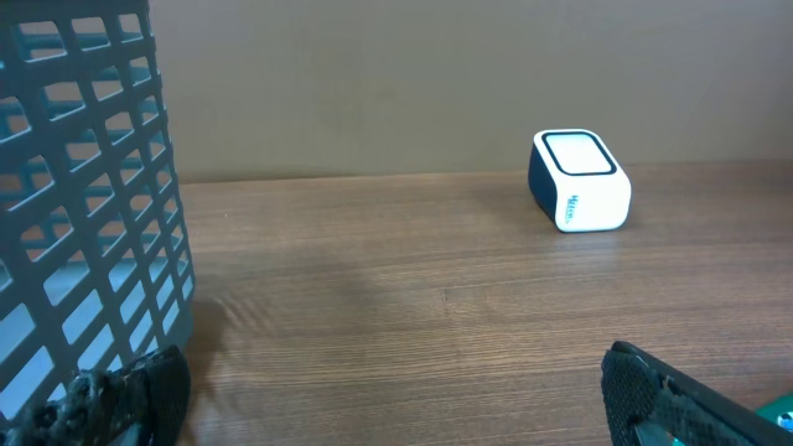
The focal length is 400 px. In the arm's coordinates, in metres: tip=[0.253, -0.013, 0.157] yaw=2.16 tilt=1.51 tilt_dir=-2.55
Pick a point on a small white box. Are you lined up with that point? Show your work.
Small white box: at (579, 183)
Going straight down, the gripper lands: below the image
Gap right in the image: about 0.200 m
Gap up in the image: about 0.349 m
Image right, in the arm's axes = (cos(yaw), sin(yaw)) = (cos(2.16), sin(2.16)) = (-0.556, 0.831)
Image up, in the arm's axes = (-sin(yaw), cos(yaw)) = (-0.831, -0.556)
Move = gap right * image right + gap up * image up = 0.200 * (-0.556, 0.831) + 0.349 * (-0.831, -0.556) = (-0.401, -0.028) m
New position = tip + move = (0.253, -0.013) + (-0.401, -0.028) = (-0.148, -0.041) m
Length of the move = sqrt((-0.401)^2 + (-0.028)^2) = 0.402 m
Lined up (within 0.02 m)? 0.402 >= 0.02, so no
